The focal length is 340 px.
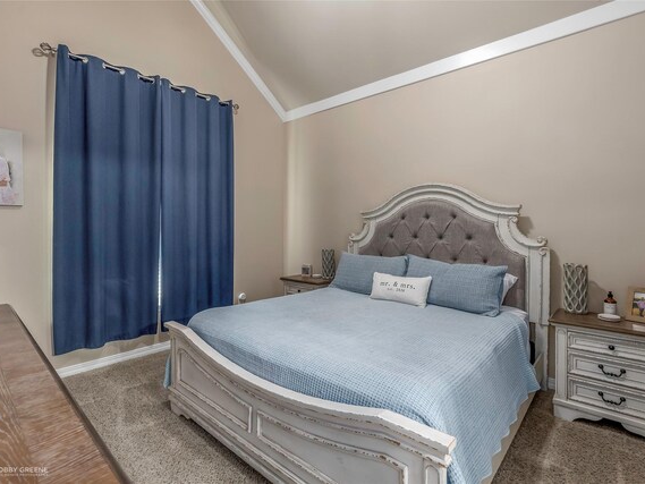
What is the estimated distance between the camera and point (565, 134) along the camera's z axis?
2.35 meters

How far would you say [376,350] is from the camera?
1490 mm

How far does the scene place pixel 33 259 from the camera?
8.33 feet

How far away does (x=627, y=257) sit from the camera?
84.1 inches

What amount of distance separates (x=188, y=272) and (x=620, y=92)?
355cm

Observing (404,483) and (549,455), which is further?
(549,455)

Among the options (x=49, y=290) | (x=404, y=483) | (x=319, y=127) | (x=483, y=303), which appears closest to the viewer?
(x=404, y=483)

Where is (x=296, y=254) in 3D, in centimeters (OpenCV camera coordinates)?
(-31, 15, 415)

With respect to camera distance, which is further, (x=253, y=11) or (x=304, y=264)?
(x=304, y=264)

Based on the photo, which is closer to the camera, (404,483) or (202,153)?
(404,483)

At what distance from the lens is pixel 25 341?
1245 mm

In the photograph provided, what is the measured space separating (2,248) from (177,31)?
2.31 m

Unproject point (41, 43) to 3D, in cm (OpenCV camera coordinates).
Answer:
(-201, -142, 250)

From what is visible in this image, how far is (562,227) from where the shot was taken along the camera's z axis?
2366 millimetres

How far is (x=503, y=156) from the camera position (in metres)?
2.62

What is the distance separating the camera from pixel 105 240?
8.99 ft

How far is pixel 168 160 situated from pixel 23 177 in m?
1.01

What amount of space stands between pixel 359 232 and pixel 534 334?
67.6 inches

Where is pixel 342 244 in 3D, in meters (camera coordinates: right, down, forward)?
(0.22, 0.02, 3.69)

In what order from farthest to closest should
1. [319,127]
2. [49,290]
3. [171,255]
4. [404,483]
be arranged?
[319,127]
[171,255]
[49,290]
[404,483]

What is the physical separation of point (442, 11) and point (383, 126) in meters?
1.01

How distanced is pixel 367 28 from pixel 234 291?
9.29ft

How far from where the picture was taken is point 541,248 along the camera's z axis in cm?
235
